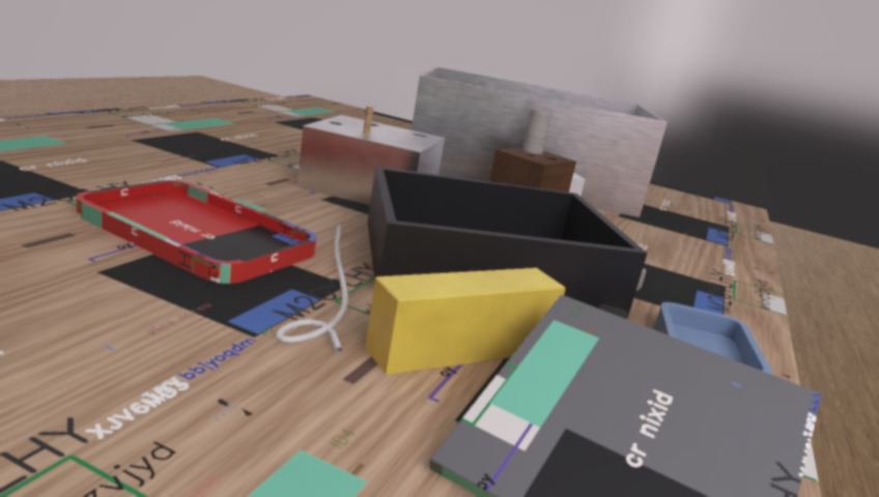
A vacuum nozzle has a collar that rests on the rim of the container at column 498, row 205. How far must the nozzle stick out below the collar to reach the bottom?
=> 4.8 cm
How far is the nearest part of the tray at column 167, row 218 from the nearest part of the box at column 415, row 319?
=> 11.6 cm
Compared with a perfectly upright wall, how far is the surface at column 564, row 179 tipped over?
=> 0 degrees
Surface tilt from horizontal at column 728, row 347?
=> 0 degrees
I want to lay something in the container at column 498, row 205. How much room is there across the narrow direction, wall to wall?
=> 14.5 cm
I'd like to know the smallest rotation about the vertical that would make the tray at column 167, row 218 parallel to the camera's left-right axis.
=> 31 degrees
